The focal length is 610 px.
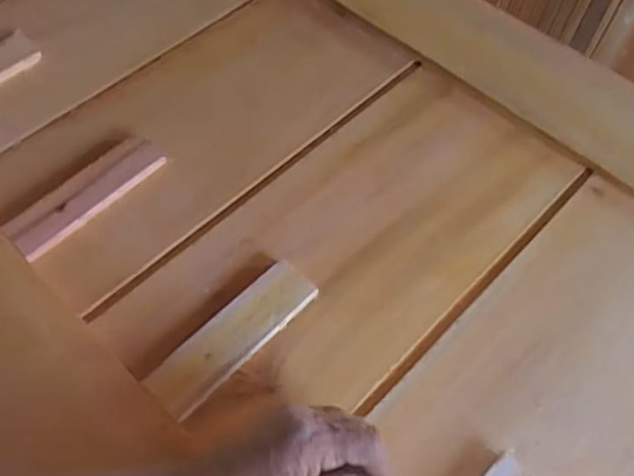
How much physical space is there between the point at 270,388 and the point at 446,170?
268 millimetres

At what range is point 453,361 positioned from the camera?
1.629ft

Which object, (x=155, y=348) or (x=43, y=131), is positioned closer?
(x=155, y=348)

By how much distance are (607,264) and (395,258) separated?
186 millimetres

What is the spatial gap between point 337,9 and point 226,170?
0.27 meters

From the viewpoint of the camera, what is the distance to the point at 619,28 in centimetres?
157.6

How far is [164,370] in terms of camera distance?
47.2 centimetres

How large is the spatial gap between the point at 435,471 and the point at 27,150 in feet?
1.56

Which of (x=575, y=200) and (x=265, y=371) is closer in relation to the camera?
(x=265, y=371)

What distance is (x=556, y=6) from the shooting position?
1.65 metres

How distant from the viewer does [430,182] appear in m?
0.58

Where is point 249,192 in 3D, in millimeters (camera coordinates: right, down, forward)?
(-64, -43, 578)

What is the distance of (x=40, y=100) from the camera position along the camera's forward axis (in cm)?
64.6

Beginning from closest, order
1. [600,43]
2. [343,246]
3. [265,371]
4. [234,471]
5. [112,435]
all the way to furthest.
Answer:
[234,471] → [112,435] → [265,371] → [343,246] → [600,43]

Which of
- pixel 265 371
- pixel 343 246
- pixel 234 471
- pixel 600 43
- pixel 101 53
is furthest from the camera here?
pixel 600 43

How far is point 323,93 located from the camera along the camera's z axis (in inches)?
24.79

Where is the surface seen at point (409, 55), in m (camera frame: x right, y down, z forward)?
(0.103, -0.202, 0.681)

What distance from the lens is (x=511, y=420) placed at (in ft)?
1.56

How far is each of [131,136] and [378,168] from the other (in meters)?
0.24

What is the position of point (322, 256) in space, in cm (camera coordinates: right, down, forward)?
(0.4, 1.7, 53.7)

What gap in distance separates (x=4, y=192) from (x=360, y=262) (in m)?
0.33

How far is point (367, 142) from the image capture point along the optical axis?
1.998ft

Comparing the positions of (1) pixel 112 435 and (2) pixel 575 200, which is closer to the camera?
(1) pixel 112 435
